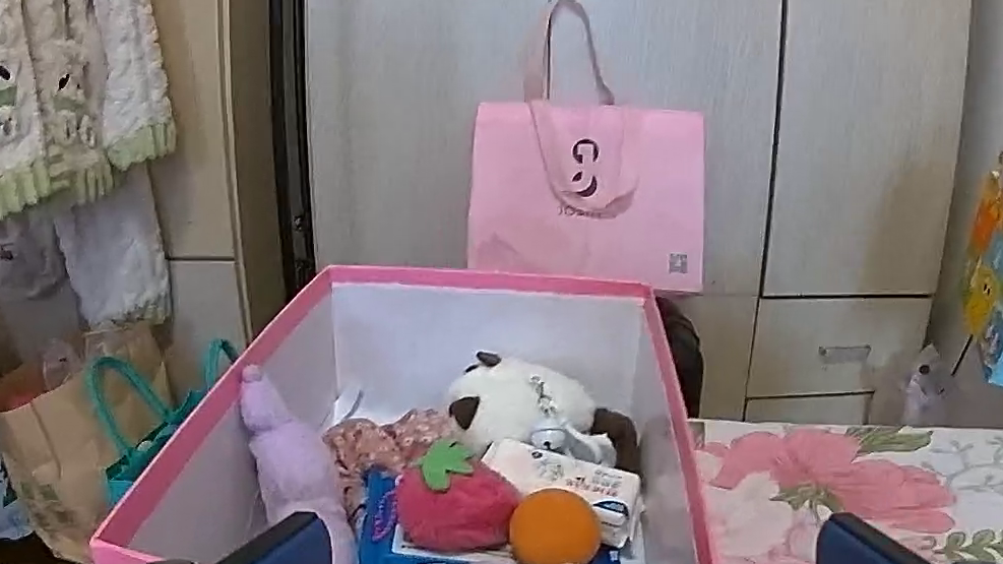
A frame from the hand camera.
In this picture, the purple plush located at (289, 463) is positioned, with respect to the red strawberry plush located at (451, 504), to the left.
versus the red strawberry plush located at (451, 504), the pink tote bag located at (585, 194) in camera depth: farther
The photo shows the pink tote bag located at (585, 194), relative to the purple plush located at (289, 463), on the right.
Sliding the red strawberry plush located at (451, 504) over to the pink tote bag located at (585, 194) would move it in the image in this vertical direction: up.
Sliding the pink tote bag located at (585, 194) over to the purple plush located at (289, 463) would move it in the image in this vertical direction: down.
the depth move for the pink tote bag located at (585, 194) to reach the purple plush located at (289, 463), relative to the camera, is closer
